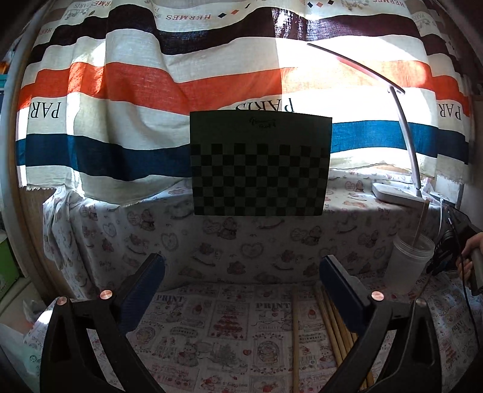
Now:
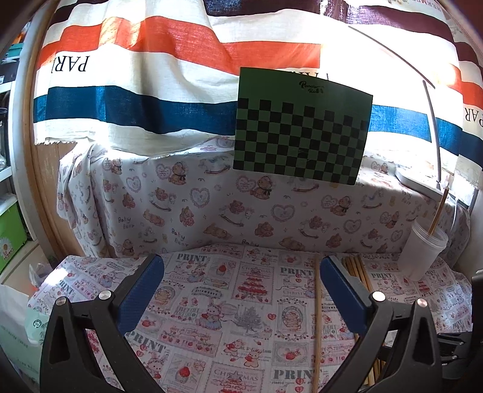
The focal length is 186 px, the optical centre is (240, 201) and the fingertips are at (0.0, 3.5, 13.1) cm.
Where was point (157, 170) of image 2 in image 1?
[128, 218]
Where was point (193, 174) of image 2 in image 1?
[161, 220]
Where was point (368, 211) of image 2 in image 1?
[343, 235]
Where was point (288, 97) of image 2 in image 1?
[239, 137]
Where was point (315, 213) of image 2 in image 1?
[285, 247]
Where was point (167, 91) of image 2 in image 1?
[129, 139]
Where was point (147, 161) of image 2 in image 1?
[118, 208]
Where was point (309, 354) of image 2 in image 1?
[286, 386]
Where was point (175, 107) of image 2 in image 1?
[138, 155]
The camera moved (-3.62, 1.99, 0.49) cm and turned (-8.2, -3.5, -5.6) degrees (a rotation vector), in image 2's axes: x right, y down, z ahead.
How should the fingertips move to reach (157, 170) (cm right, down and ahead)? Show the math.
Match in image 1: (128, 218)
Lens distortion: too large to triangulate
Depth ≈ 27.6 cm
Right of the camera ≈ -13.4 cm
Down from the camera ≈ -5.0 cm
Offset = (right, down, depth) − fingertips = (-13.4, -5.0, 27.6) − (0.0, 3.5, 13.1) = (-13.4, -8.5, 14.5) cm
Between the fingers? no
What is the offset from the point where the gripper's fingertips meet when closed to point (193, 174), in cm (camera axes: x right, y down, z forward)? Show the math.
Match in image 1: (161, 220)
Lens distortion: too large to triangulate
Depth ≈ 27.4 cm
Right of the camera ≈ -7.1 cm
Down from the camera ≈ -4.2 cm
Offset = (right, down, depth) − fingertips = (-7.1, -4.2, 27.4) − (0.0, 3.5, 13.1) = (-7.1, -7.7, 14.3) cm
Between the fingers? no
